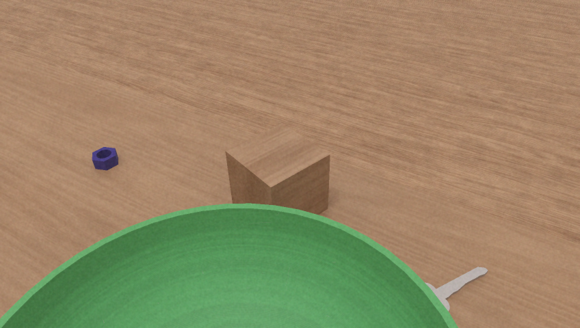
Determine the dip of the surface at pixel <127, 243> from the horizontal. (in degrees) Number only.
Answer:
88
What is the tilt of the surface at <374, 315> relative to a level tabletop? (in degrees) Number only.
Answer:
52
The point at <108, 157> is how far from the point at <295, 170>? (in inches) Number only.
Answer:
5.9
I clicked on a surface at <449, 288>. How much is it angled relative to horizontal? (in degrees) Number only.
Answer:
0
